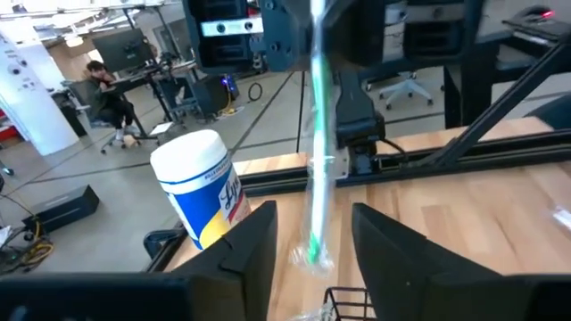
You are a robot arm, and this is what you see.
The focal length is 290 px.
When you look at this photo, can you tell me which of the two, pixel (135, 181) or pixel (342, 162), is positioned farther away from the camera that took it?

pixel (135, 181)

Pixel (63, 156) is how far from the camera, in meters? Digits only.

4.70

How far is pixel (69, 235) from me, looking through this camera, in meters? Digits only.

2.59

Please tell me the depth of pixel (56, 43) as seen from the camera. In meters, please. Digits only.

4.45

